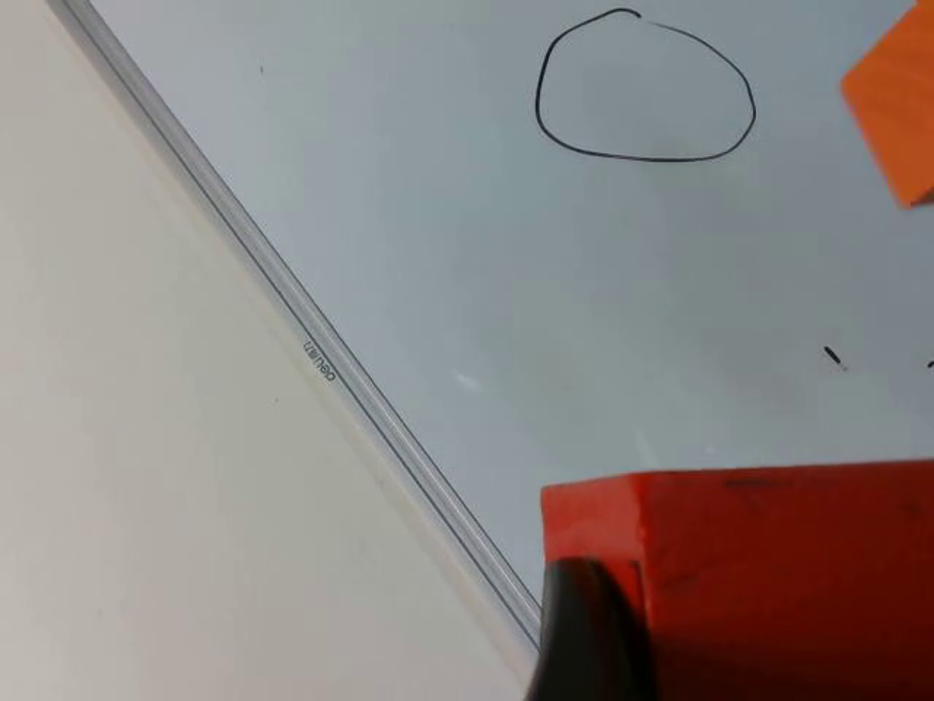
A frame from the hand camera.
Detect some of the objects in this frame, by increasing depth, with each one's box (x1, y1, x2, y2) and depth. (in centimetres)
- orange block: [842, 0, 934, 207], 27.9 cm
- whiteboard: [92, 0, 934, 591], 40.7 cm

